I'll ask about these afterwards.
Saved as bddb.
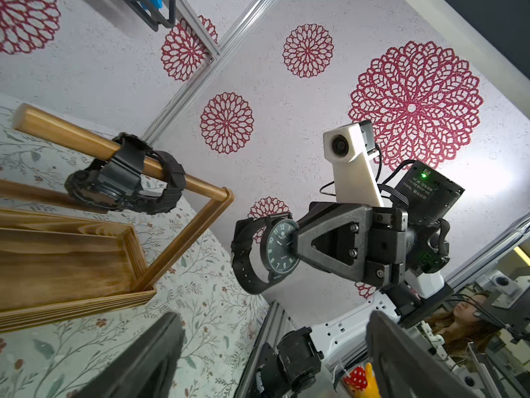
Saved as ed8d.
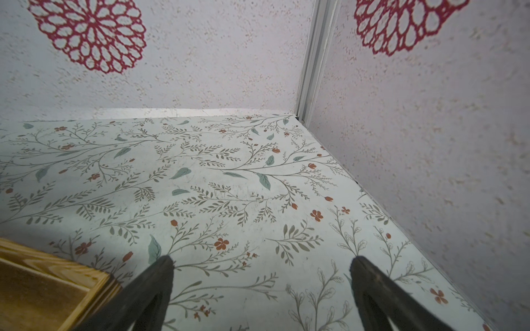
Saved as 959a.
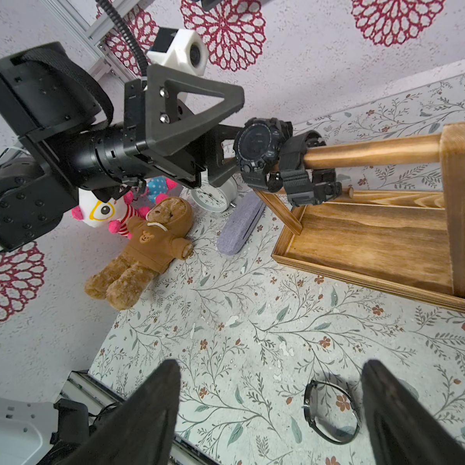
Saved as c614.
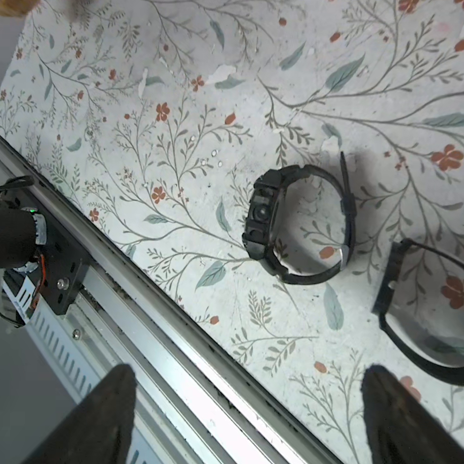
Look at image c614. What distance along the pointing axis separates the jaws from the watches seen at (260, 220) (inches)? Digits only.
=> 4.0
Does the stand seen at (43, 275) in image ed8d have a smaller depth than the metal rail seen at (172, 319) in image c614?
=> yes
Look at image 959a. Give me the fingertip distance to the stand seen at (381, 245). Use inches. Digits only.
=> 14.3
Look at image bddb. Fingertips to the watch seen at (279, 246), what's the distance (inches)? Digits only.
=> 2.8
